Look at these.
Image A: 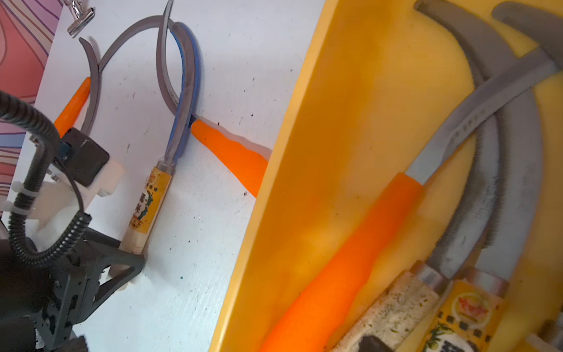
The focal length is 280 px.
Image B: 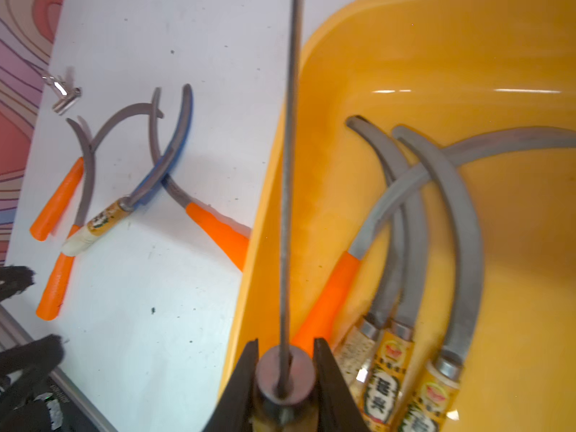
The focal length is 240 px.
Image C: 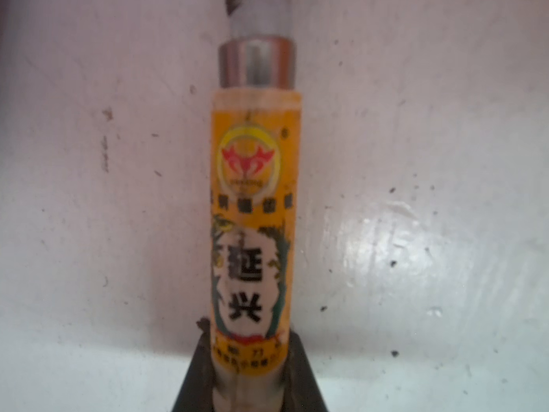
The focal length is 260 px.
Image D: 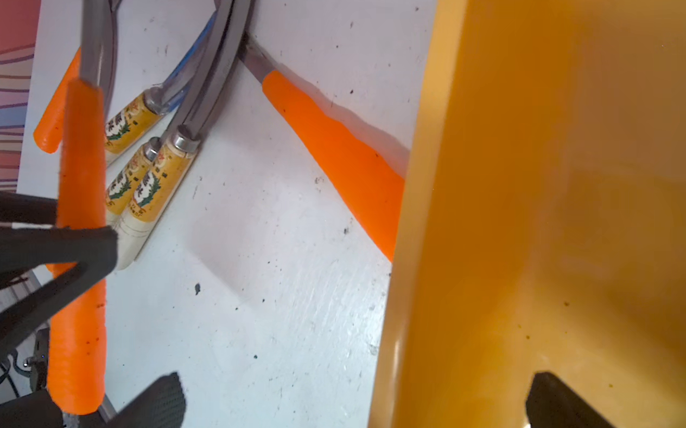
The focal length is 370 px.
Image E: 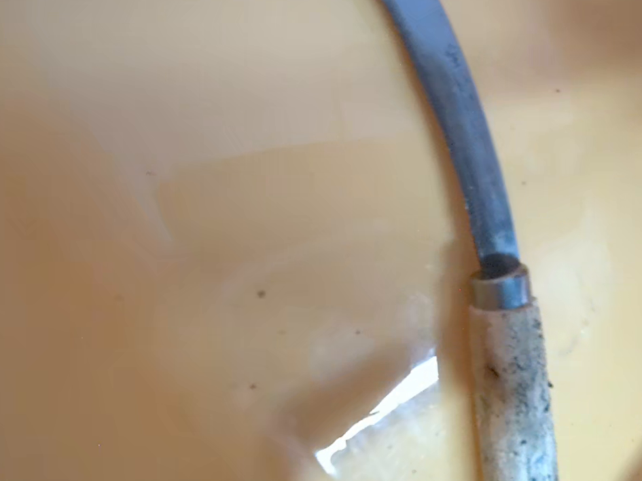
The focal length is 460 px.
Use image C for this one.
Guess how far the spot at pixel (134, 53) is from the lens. Maybe 6.4 cm.
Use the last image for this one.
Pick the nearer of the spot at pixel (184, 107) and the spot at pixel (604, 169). The spot at pixel (184, 107), it seems.
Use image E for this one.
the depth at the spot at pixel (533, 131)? Roughly 12.0 cm.
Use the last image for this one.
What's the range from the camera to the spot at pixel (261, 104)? About 9.6 cm.
